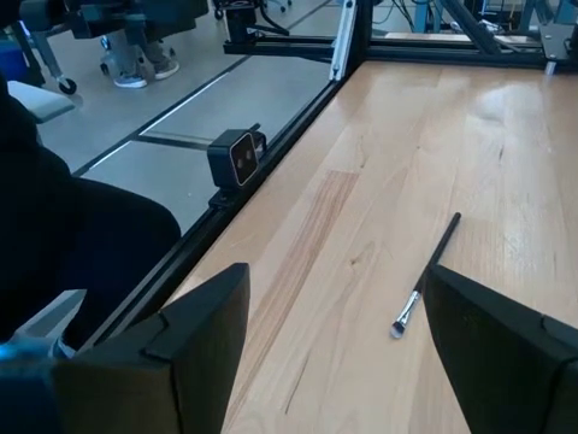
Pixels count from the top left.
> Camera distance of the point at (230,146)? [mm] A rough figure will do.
Approx. 368 millimetres.
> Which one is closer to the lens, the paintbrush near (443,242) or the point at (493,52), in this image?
The paintbrush near (443,242).
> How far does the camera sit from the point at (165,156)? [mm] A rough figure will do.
Approx. 2231 millimetres.
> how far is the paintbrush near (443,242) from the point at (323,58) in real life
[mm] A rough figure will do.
Approx. 534 millimetres.
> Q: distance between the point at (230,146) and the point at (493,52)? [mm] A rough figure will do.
Approx. 498 millimetres.
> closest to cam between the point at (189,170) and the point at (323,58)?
The point at (323,58).
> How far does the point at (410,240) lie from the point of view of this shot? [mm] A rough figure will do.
Approx. 327 millimetres.
